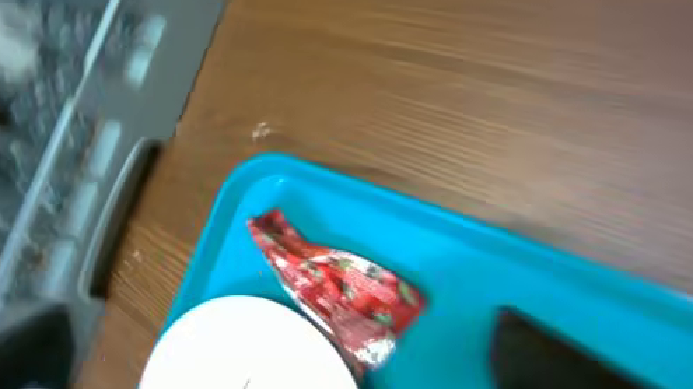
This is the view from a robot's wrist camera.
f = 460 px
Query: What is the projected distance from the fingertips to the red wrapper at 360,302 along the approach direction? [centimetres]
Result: Close to 15.9 cm.
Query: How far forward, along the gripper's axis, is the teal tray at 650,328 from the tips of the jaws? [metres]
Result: It's 0.109 m.
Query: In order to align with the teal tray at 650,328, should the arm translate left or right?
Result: For the teal tray at 650,328, it's right.
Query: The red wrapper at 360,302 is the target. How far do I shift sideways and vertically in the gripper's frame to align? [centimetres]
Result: Shift 5.1 cm right and 13.4 cm down.
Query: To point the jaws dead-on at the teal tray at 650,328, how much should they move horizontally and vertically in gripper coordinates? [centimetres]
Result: Shift 19.4 cm right and 10.6 cm down.
